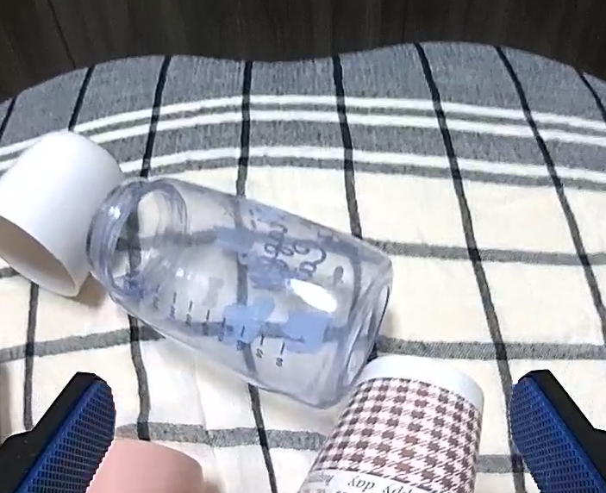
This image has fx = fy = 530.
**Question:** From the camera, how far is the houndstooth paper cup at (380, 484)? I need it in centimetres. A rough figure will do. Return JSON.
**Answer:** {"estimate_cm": 15}

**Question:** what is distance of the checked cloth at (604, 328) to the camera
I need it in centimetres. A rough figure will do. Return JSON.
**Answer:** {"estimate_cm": 23}

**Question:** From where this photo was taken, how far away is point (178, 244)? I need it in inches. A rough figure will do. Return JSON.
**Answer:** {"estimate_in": 8}

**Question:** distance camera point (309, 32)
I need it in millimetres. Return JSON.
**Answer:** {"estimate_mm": 824}

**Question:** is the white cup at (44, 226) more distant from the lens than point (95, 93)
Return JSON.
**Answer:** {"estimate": false}

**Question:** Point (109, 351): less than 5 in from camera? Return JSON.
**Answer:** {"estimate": false}

